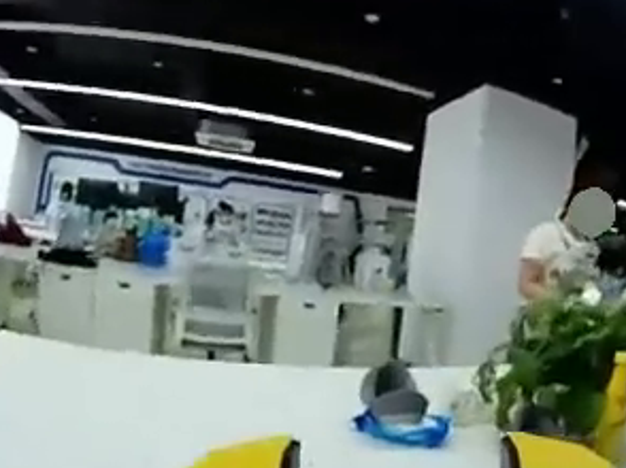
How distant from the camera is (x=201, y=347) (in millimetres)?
2786

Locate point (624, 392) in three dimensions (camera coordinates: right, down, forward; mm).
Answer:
(499, 270, 578)

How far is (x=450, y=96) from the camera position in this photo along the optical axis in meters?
4.091

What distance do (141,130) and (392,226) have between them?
3.525 m

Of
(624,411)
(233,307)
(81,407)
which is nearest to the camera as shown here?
(624,411)

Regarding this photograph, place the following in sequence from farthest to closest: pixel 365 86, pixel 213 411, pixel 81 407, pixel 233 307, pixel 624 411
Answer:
pixel 365 86 → pixel 233 307 → pixel 213 411 → pixel 81 407 → pixel 624 411

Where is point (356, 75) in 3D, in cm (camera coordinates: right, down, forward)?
(36.5, -148.1, 403.3)

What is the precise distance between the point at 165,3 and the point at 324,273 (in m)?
2.625

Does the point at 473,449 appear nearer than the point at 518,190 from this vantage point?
Yes

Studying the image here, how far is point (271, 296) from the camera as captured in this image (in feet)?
9.622

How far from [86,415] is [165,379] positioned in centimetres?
28.2

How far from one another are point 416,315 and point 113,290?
2277 millimetres

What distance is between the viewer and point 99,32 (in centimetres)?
358.9

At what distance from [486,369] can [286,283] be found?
265.5 centimetres

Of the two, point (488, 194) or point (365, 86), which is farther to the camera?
point (365, 86)

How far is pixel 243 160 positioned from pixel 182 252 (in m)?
2.483

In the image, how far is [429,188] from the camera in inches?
166.83

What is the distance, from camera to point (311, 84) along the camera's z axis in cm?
447.8

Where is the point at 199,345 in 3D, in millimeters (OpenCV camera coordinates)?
(-752, 701, 2782)

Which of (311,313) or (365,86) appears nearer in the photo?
(311,313)

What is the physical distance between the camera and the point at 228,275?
2.959 meters

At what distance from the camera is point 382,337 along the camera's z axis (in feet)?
13.098

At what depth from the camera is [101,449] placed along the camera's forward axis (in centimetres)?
56.3
